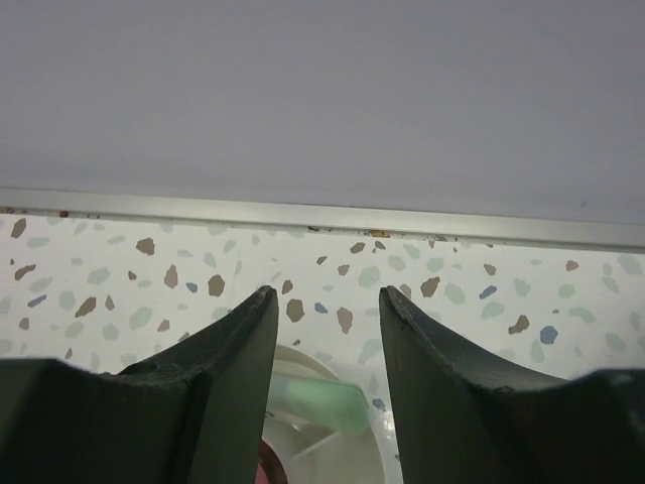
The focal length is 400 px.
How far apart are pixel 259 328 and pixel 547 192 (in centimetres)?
30.4

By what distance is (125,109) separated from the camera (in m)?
0.288

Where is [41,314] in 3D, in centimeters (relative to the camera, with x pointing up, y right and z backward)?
(-5.6, -24.4, -33.1)

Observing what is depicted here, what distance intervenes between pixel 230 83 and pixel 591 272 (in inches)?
12.34

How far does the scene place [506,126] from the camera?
0.881 feet

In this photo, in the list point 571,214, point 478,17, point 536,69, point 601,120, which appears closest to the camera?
point 478,17

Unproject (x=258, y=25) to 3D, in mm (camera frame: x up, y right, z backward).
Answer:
(123, -40, -217)

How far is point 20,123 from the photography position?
314 mm

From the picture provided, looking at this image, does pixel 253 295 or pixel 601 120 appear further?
pixel 601 120

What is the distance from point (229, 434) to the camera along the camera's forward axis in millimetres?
83

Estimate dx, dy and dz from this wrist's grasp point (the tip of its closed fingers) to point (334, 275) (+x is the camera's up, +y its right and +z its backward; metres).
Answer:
(-0.005, 0.004, -0.182)

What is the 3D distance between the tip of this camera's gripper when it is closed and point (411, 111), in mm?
169

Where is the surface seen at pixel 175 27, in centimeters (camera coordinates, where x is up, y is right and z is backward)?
(12.5, -8.8, -22.2)

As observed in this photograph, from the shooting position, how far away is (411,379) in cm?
9.4

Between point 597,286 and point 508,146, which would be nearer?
point 508,146

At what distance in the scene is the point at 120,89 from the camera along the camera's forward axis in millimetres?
270

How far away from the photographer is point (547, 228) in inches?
13.53

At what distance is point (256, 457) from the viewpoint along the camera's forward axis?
114 millimetres

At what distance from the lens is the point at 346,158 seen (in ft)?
1.047

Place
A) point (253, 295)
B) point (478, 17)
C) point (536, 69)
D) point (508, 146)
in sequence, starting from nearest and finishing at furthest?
point (253, 295), point (478, 17), point (536, 69), point (508, 146)

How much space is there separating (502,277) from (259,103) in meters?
0.232

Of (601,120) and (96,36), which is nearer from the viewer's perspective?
(96,36)

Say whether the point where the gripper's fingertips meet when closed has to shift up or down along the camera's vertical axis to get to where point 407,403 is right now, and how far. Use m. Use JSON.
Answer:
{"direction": "down", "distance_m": 0.021}

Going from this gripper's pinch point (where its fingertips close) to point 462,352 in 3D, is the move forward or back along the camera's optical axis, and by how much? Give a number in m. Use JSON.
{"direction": "back", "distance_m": 0.065}

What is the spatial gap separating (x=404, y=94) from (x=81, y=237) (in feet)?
1.009

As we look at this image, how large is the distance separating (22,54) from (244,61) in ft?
0.475

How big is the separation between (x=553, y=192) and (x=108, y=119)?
1.189ft
